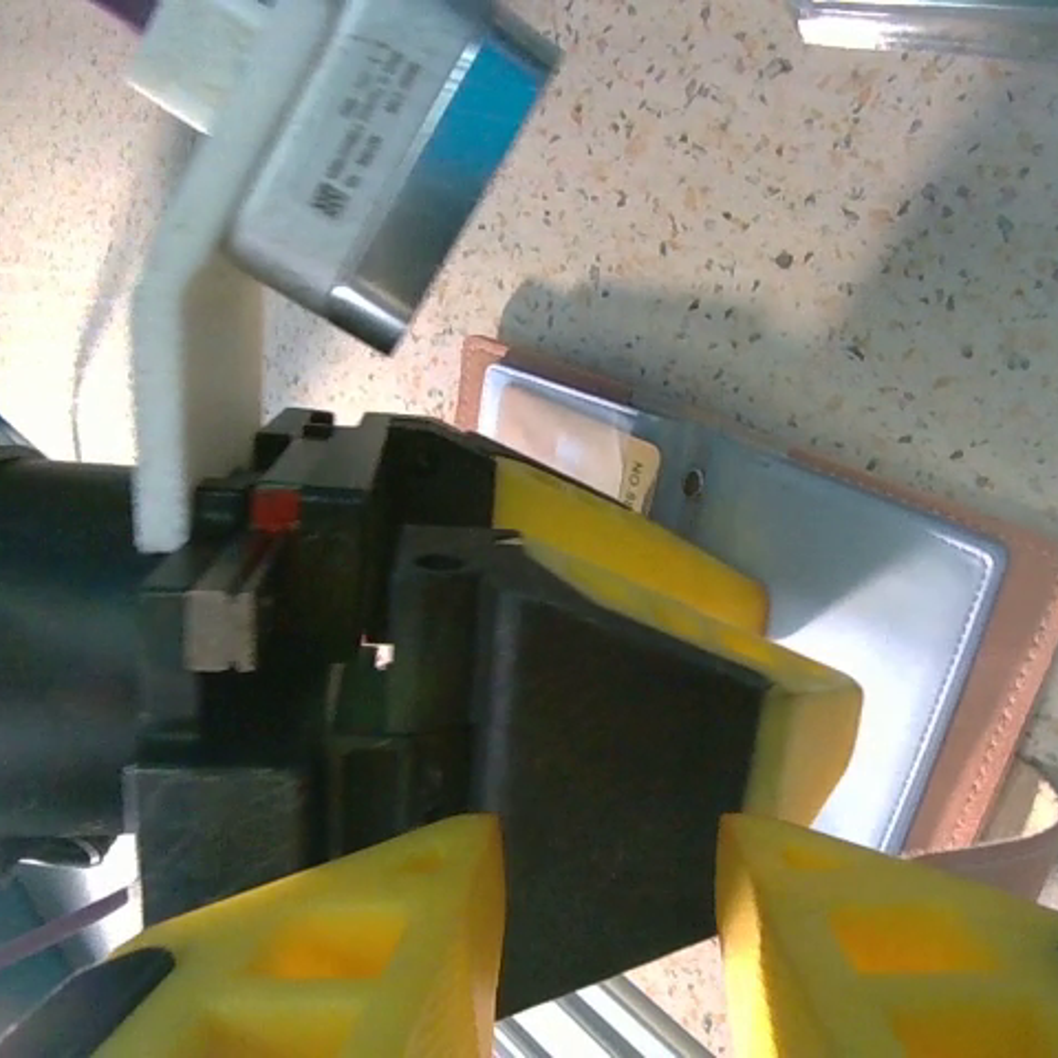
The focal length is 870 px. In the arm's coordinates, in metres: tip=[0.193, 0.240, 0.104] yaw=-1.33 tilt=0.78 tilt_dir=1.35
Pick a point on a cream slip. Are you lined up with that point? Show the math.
Cream slip: at (571, 452)
Going straight down, the gripper lands at: (691, 810)
Error right in the picture ≈ -0.083 m
Error up in the picture ≈ 0.039 m
Picture right, in the arm's axes = (cos(yaw), sin(yaw)) = (cos(-1.33), sin(-1.33)) = (0.238, -0.971)
Picture up, in the arm's axes = (-sin(yaw), cos(yaw)) = (0.971, 0.238)
Move = error right × picture right + error up × picture up = -0.083 × (0.238, -0.971) + 0.039 × (0.971, 0.238) = (0.018, 0.090) m
Target = tip + move = (0.193, 0.240) + (0.018, 0.090) = (0.211, 0.330) m
Distance to move = √(0.018² + 0.090²) = 0.092 m
Lined up (within 0.02 m)? 0.092 ≥ 0.02, so no
